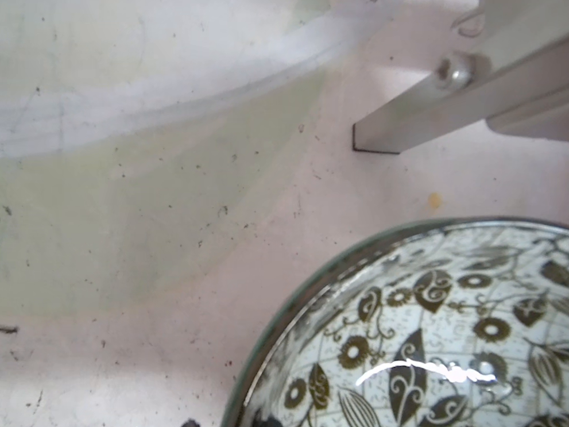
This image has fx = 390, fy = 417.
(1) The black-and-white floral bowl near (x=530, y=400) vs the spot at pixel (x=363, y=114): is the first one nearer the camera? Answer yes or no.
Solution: yes
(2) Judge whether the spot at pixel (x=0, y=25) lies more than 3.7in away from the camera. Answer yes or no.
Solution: yes
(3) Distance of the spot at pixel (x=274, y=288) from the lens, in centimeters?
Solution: 14cm
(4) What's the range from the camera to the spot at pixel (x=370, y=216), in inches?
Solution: 6in
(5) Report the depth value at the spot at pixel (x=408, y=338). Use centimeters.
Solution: 13cm
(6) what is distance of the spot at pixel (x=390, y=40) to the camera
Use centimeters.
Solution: 16cm
